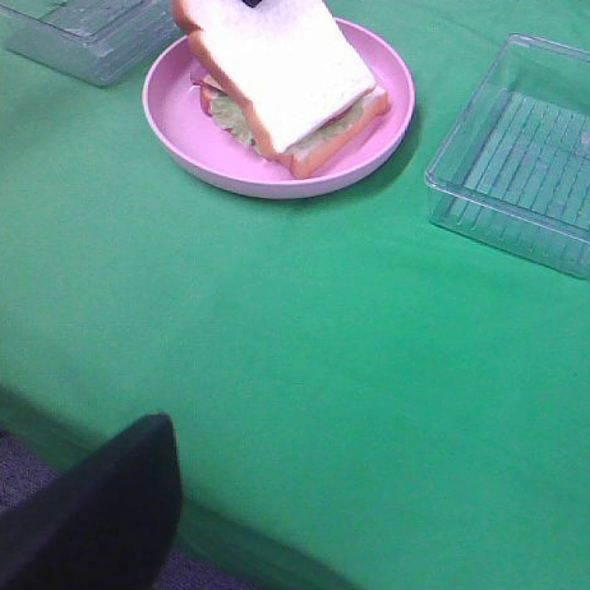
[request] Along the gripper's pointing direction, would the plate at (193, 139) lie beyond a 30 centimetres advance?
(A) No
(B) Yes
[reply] B
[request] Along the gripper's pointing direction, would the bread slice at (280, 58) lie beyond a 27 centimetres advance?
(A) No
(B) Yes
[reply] B
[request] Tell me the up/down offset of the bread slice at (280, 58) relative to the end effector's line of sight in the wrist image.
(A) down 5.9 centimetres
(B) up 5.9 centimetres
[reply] B
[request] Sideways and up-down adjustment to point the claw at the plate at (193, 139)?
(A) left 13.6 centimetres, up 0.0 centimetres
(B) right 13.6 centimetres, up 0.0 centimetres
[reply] A
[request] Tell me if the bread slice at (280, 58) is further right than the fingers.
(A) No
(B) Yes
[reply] A
